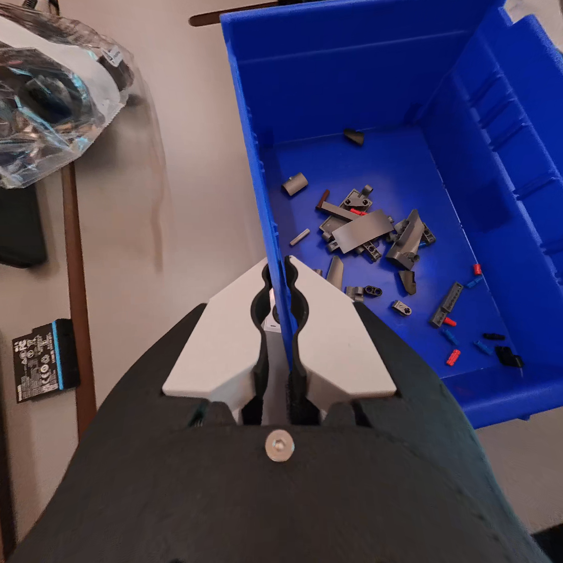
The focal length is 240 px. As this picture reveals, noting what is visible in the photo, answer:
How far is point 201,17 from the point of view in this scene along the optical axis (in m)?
0.297

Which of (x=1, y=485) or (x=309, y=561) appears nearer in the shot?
(x=309, y=561)

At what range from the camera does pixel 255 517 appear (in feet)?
0.132

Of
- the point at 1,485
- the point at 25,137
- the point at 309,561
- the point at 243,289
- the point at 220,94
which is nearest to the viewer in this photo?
the point at 309,561

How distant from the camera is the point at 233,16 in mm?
155

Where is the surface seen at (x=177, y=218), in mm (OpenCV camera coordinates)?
(-103, -63, 235)

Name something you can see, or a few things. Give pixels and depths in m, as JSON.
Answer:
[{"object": "blue bin", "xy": [350, 91], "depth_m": 0.216}]

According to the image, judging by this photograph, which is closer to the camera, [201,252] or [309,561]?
[309,561]

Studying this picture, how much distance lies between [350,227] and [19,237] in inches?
11.12

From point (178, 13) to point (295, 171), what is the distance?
273mm

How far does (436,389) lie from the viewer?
64 mm

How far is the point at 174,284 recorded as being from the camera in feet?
0.720

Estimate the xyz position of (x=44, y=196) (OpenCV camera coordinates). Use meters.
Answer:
(-0.232, -0.083, 0.232)

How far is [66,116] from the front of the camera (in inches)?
6.34

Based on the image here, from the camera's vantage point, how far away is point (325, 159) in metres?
0.249

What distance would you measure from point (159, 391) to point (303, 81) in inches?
9.68

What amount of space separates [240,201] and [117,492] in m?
0.231

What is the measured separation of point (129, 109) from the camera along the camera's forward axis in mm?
263
